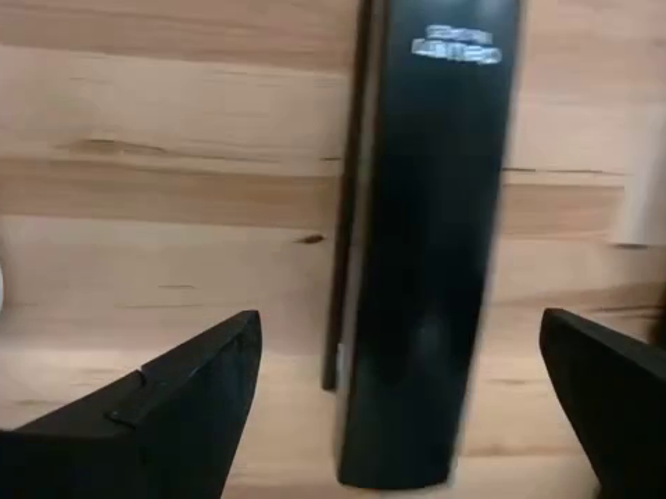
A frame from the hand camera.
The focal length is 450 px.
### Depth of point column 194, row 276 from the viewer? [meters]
Point column 194, row 276 sits about 0.140 m away.

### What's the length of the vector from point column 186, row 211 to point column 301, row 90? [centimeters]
Just about 4.7 cm.

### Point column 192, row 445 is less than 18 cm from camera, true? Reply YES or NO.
YES

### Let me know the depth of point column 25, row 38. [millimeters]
It's 114 mm away.

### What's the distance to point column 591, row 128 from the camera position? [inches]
5.0 in, roughly.

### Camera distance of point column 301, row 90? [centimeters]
About 12.1 cm.

